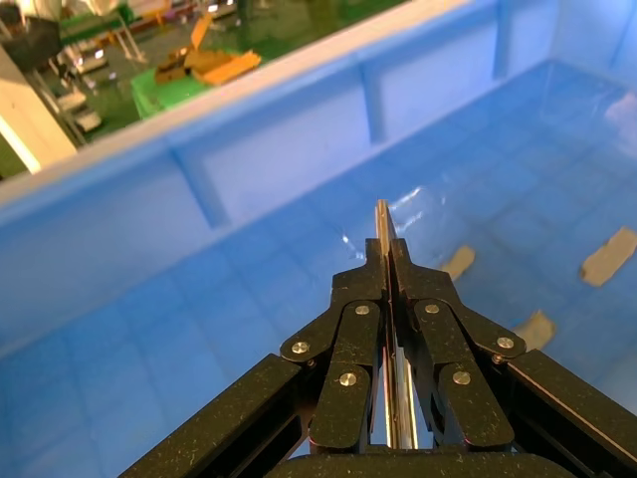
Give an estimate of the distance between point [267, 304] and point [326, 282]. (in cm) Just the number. 3.4
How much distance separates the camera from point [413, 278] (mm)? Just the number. 135
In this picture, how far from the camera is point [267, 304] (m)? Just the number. 0.235
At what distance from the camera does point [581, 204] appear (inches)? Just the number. 9.5
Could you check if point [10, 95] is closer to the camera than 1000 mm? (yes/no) No
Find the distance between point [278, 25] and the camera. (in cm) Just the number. 288.0
